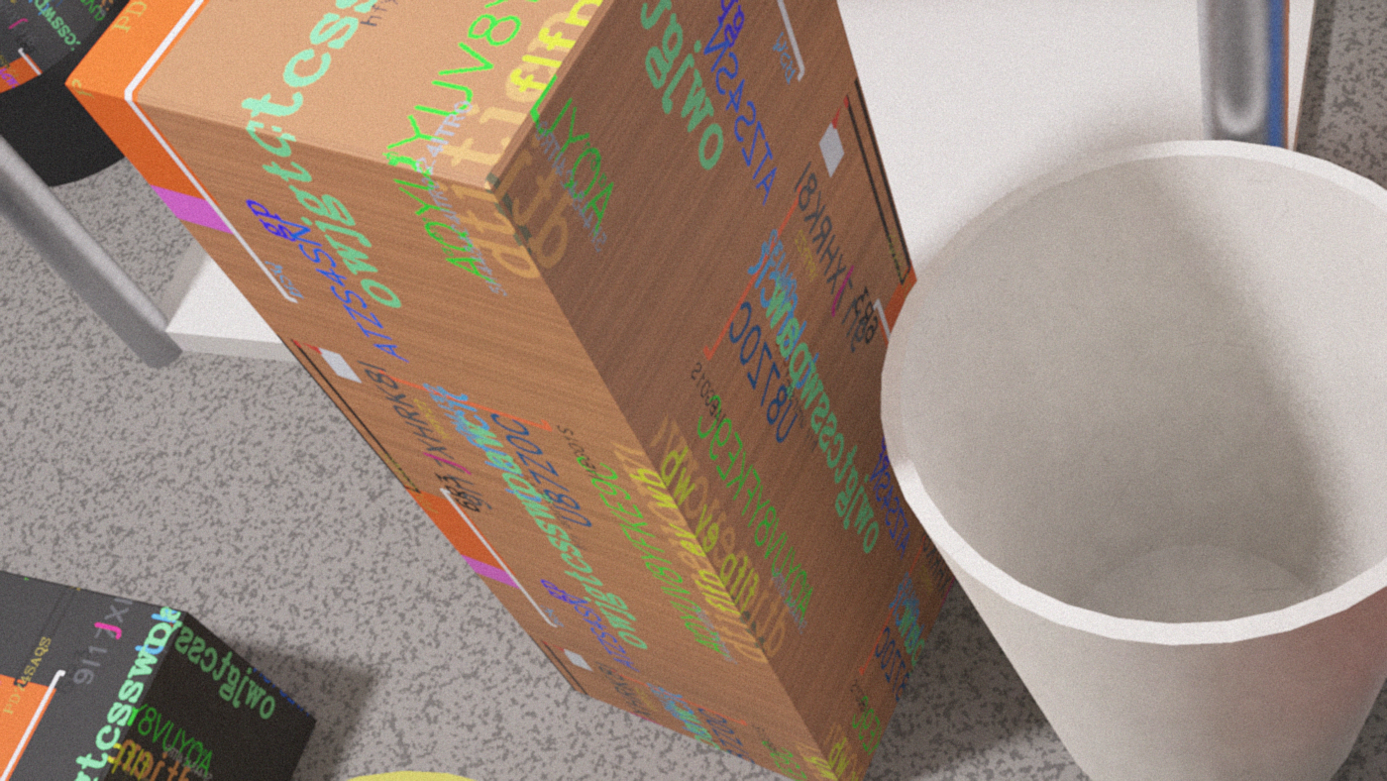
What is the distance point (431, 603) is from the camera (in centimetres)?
39.6

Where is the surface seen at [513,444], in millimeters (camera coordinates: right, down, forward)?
(-27, 8, 251)

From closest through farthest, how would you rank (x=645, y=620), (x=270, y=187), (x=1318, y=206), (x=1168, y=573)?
(x=270, y=187) → (x=1318, y=206) → (x=645, y=620) → (x=1168, y=573)

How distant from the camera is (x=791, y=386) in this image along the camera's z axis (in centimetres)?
26.4

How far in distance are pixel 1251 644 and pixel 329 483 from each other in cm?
26.1

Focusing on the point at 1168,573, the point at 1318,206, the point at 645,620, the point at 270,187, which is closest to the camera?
the point at 270,187

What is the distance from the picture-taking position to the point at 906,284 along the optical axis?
294mm

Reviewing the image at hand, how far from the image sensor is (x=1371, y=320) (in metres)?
0.268

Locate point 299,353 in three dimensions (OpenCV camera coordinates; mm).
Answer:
(-62, -6, 263)

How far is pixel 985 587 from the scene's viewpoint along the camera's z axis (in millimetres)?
237

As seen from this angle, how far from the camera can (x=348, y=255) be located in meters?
0.219

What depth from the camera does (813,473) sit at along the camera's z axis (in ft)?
0.920

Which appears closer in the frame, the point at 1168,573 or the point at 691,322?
the point at 691,322

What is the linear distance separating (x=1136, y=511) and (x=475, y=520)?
134mm

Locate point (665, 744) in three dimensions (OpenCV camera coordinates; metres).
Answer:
(-0.006, 0.076, 0.360)

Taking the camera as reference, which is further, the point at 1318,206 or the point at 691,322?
the point at 1318,206

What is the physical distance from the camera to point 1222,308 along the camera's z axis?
29.1 cm

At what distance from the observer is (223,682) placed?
1.159 ft

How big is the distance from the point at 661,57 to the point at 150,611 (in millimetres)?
192

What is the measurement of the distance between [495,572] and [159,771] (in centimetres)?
8.4

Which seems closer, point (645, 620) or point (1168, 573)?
point (645, 620)

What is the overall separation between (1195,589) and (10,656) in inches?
9.55

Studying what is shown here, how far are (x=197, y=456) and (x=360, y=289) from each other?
23.3 cm
